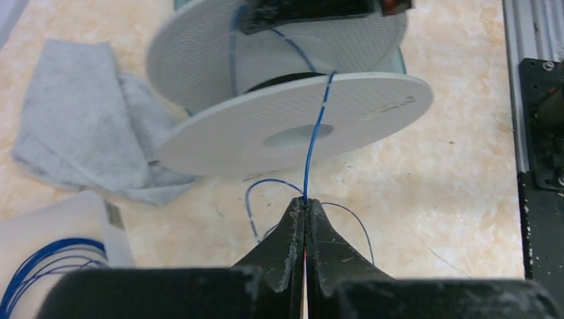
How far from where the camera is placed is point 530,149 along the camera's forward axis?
1.437 feet

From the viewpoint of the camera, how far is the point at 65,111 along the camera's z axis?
0.423 metres

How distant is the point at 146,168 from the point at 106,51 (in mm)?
175

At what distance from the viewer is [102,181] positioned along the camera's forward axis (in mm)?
405

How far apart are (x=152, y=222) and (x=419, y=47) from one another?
0.431 meters

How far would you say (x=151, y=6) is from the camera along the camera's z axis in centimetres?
53.2

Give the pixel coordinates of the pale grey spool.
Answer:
(297, 126)

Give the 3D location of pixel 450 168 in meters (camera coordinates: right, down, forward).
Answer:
(0.215, 0.011, 0.436)

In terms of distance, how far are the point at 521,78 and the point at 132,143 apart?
52.3 centimetres

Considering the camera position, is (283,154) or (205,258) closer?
(283,154)

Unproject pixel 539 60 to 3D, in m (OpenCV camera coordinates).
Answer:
(0.374, -0.145, 0.485)

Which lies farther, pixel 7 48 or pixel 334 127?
pixel 7 48

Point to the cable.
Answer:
(318,122)

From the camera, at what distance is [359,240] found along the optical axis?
404mm

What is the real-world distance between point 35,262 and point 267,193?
257mm

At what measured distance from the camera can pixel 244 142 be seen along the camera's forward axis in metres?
0.233

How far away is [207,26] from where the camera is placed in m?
0.213

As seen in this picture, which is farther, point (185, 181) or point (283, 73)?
point (185, 181)

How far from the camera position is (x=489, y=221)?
1.346ft
